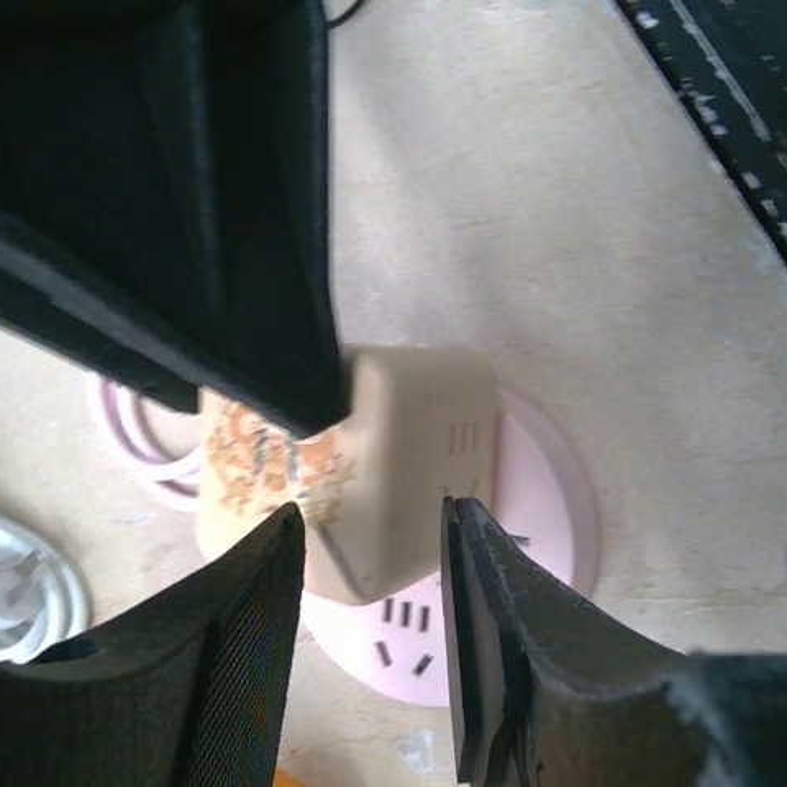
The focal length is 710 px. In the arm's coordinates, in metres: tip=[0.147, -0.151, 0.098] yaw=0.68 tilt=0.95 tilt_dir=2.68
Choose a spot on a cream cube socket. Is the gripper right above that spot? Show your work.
Cream cube socket: at (368, 476)
Going straight down, the gripper lands at: (388, 513)
Gap right in the image ≈ -0.003 m
Gap up in the image ≈ 0.008 m
Image right, in the arm's axes = (cos(yaw), sin(yaw)) = (cos(0.68), sin(0.68)) = (0.778, 0.629)
Image up, in the arm's axes = (-sin(yaw), cos(yaw)) = (-0.629, 0.778)
Move = gap right · image right + gap up · image up = -0.003 · (0.778, 0.629) + 0.008 · (-0.629, 0.778) = (-0.007, 0.004) m
Goal = tip + move = (0.147, -0.151) + (-0.007, 0.004) = (0.140, -0.147) m
Length of the move = √((-0.007)² + 0.004²) = 0.008 m
Lined up (within 0.02 m)? 0.008 < 0.02, so yes
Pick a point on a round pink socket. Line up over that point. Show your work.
Round pink socket: at (382, 638)
Going straight down, the gripper lands at: (388, 513)
Gap right in the image ≈ -0.037 m
Gap up in the image ≈ -0.051 m
Image right, in the arm's axes = (cos(yaw), sin(yaw)) = (cos(0.68), sin(0.68)) = (0.778, 0.629)
Image up, in the arm's axes = (-sin(yaw), cos(yaw)) = (-0.629, 0.778)
Move = gap right · image right + gap up · image up = -0.037 · (0.778, 0.629) + (-0.051) · (-0.629, 0.778) = (0.003, -0.063) m
Goal = tip + move = (0.147, -0.151) + (0.003, -0.063) = (0.150, -0.214) m
Length of the move = √(0.003² + (-0.063)²) = 0.063 m
Lined up already (within 0.02 m)? 0.063 ≥ 0.02, so no
